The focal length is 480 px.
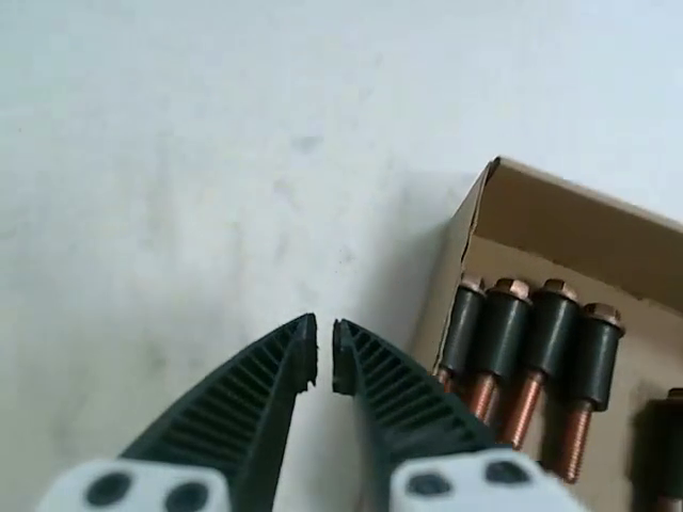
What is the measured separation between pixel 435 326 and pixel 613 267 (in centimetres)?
10.8

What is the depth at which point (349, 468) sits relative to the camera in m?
0.192

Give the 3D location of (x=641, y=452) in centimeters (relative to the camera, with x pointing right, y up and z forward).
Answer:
(12.9, -8.7, 21.4)

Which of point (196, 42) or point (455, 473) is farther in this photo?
point (196, 42)

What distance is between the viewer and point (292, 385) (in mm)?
119

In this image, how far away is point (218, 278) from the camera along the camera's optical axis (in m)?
0.214

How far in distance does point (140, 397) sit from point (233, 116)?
147 mm

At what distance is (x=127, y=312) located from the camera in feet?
0.660

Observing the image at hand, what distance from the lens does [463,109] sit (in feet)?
0.946

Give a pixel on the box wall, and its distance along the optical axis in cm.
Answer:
(556, 220), 22.0 cm

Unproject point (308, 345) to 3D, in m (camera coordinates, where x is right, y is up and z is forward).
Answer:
(-0.011, -0.023, 0.126)

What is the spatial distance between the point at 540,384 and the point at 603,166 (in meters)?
0.148

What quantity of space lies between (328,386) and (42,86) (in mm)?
208

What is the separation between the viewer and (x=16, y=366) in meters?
0.185

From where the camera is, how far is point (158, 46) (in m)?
0.271

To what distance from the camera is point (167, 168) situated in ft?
0.770

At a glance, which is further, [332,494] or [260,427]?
[332,494]

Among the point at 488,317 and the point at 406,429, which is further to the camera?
the point at 488,317
